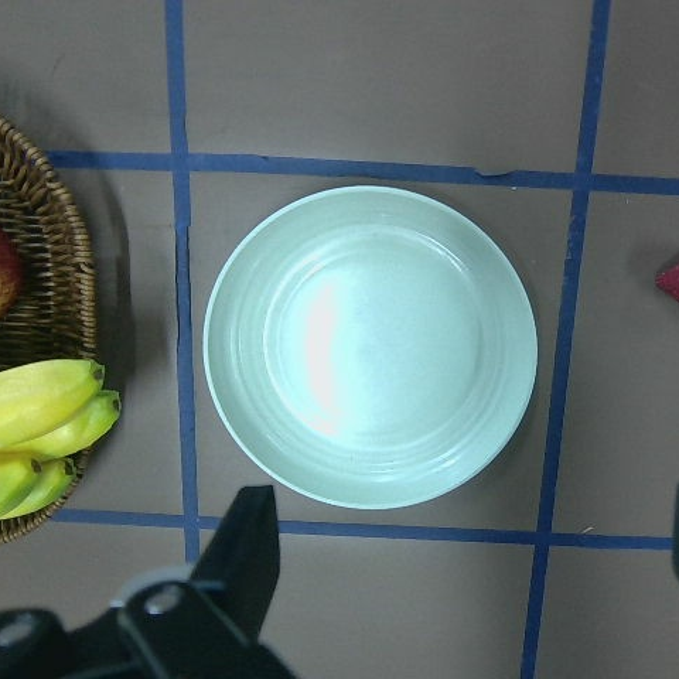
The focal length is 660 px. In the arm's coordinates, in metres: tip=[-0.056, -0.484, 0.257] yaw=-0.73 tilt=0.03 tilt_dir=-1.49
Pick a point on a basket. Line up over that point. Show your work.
Basket: at (12, 184)
Spot straight below the gripper: (447, 309)
Gap right in the image ≈ -0.253 m
Gap up in the image ≈ 0.080 m
Image right, in the arm's axes = (cos(yaw), sin(yaw)) = (cos(-0.73), sin(-0.73)) = (0.745, -0.667)
Image up, in the arm's axes = (-sin(yaw), cos(yaw)) = (0.667, 0.745)
Move = gap right × image right + gap up × image up = -0.253 × (0.745, -0.667) + 0.080 × (0.667, 0.745) = (-0.135, 0.228) m
Target = tip + move = (-0.056, -0.484) + (-0.135, 0.228) = (-0.191, -0.256) m
Distance to move = √((-0.135)² + 0.228²) = 0.265 m
Lined up to begin with (within 0.02 m)? 0.265 ≥ 0.02, so no
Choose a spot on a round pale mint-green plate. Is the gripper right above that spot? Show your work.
Round pale mint-green plate: at (369, 340)
Spot straight below the gripper: (447, 309)
Gap right in the image ≈ -0.048 m
Gap up in the image ≈ -0.018 m
Image right, in the arm's axes = (cos(yaw), sin(yaw)) = (cos(-0.73), sin(-0.73)) = (0.745, -0.667)
Image up, in the arm's axes = (-sin(yaw), cos(yaw)) = (0.667, 0.745)
Move = gap right × image right + gap up × image up = -0.048 × (0.745, -0.667) + (-0.018) × (0.667, 0.745) = (-0.048, 0.019) m
Target = tip + move = (-0.056, -0.484) + (-0.048, 0.019) = (-0.104, -0.465) m
Distance to move = √((-0.048)² + 0.019²) = 0.052 m
Lined up (within 0.02 m)? 0.052 ≥ 0.02, so no
